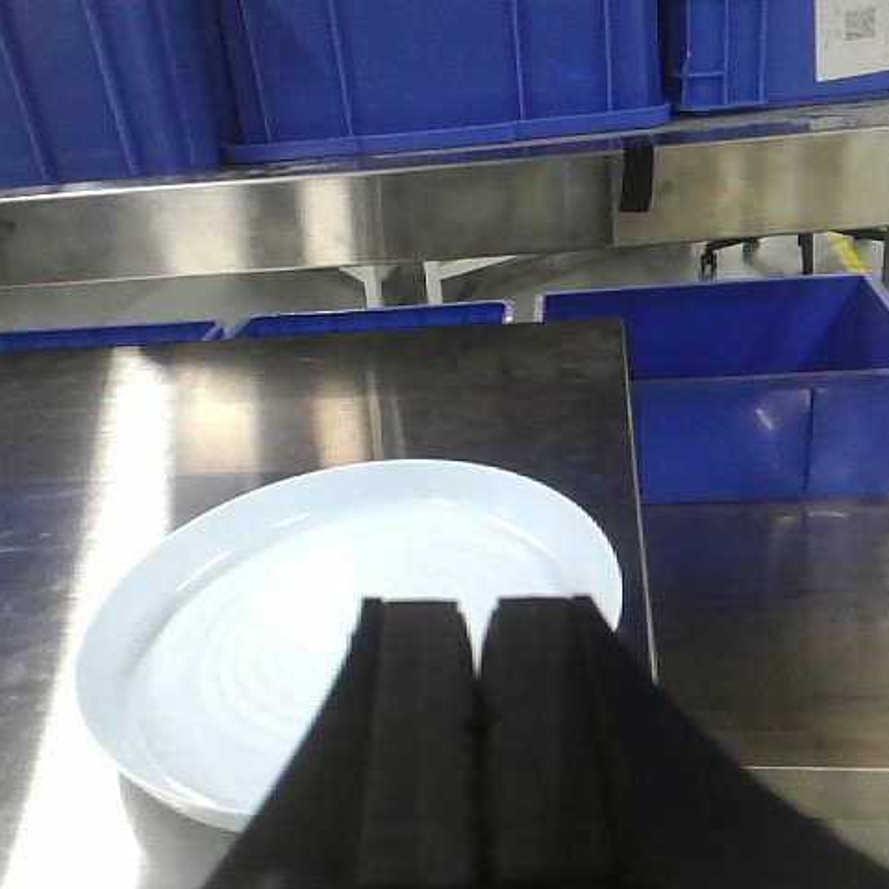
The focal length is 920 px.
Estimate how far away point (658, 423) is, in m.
1.121
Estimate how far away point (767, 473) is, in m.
1.140
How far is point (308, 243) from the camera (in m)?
0.600
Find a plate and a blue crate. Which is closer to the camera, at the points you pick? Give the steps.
Plate: pixel (210, 656), depth ≈ 31.5 cm
Blue crate: pixel (782, 388), depth ≈ 108.4 cm
Comparison: 31.5 < 108.4
Closer to the camera: plate
